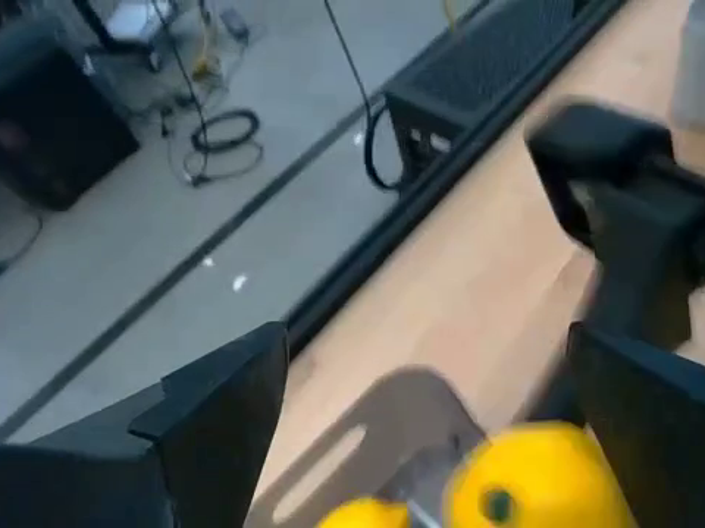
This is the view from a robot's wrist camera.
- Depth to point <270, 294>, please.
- around 155 cm
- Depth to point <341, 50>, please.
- around 244 cm
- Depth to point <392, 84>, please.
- around 101 cm
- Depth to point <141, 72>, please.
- around 284 cm
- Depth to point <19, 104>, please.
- around 194 cm
